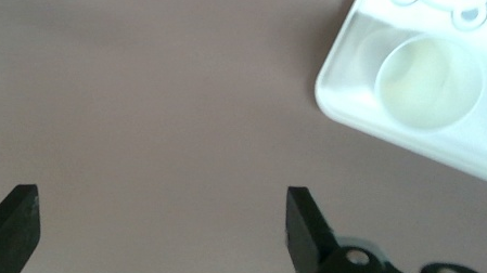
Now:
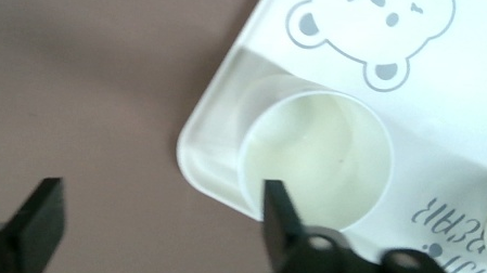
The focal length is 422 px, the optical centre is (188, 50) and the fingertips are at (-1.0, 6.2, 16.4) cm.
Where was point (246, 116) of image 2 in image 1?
[368, 60]
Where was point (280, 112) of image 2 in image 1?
[393, 56]
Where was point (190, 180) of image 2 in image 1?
[328, 113]
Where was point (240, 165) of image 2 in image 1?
[377, 97]
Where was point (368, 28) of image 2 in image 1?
out of view
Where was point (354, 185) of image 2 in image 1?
[455, 98]
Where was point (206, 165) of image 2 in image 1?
[338, 101]
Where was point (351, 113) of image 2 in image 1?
[448, 49]
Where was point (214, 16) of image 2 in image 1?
out of view
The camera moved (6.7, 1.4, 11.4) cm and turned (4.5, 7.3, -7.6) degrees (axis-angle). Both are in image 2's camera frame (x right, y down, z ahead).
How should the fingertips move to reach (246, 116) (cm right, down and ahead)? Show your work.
Match in image 1: (368, 60)
Lens distortion: small
With the camera's turn undone = (368, 60) rotated by (-4.5, -7.3, 7.6) degrees = (304, 111)
Shift in x = 304 − 246 = 58 px
Pixels from centre = 304 − 188 = 116 px
Depth = (focal length × move right − pixels from centre × move ahead) ÷ shift = (422 × 6.7 − 116 × 11.4) ÷ 58 = (2827.4 − 1322.4) ÷ 58 = 1505 ÷ 58 = 25.9 cm
Right of the camera = (x − centre x) × depth ÷ focal length = (246 − 188) × 25.9 ÷ 422 = 3.6 cm
Down from the camera = (y − centre y) × depth ÷ focal length = (116 − 50) × 25.9 ÷ 422 = 4.1 cm
Offset = (right, down, depth) − fingertips = (3.6, 4.1, 25.9) − (-1.0, 6.2, 16.4) = (4.6, -2.1, 9.5) cm
Between the fingers? no
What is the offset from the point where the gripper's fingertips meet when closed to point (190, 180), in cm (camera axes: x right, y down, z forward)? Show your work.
Match in image 1: (328, 113)
Lens distortion: small
With the camera's turn undone = (328, 113) rotated by (-4.5, -7.3, 7.6) degrees = (261, 159)
Shift in x = 261 − 190 = 71 px
Pixels from centre = 261 − 188 = 73 px
Depth = (focal length × move right − pixels from centre × move ahead) ÷ shift = (422 × 6.7 − 73 × 11.4) ÷ 71 = (2827.4 − 832.2) ÷ 71 = 1995.2 ÷ 71 = 28.1 cm
Right of the camera = (x − centre x) × depth ÷ focal length = (190 − 188) × 28.1 ÷ 422 = 0.1 cm
Down from the camera = (y − centre y) × depth ÷ focal length = (180 − 50) × 28.1 ÷ 422 = 8.7 cm
Offset = (right, down, depth) − fingertips = (0.1, 8.7, 28.1) − (-1.0, 6.2, 16.4) = (1.1, 2.5, 11.7) cm
Between the fingers? no
